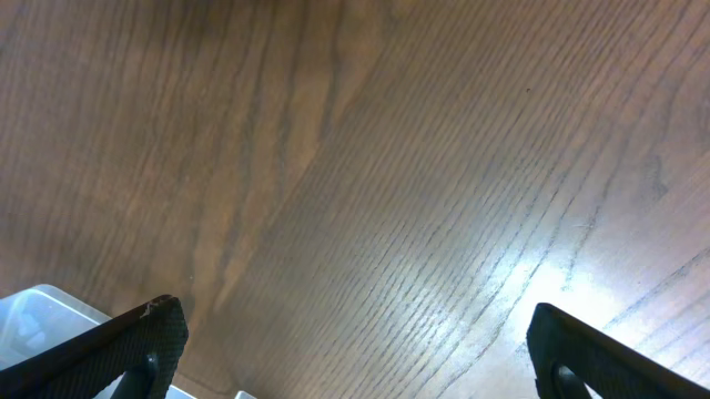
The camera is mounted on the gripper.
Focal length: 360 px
[request] By how much does the camera's distance to the point at (89, 317) exceed its distance to the point at (171, 310), in inches?
[reply] In this image, the point at (89, 317) is behind the point at (171, 310) by roughly 6.6 inches.
[request] How far is the point at (439, 256) from where the picture was taken, in inches?
[reply] In camera coordinates, the point at (439, 256) has a depth of 8.7 inches.
[request] Does the camera see the point at (653, 59) from a shorter distance than the point at (172, 156)? Yes or no?
[reply] Yes
[request] Tell me the distance from the viewpoint to the point at (388, 269). I need it in inches.
[reply] Seen from the camera, the point at (388, 269) lies at a depth of 8.9 inches.
[request] Calculate the distance from the point at (388, 269) to the point at (171, 310). I need it in inches.
[reply] The distance of the point at (388, 269) from the point at (171, 310) is about 6.0 inches.
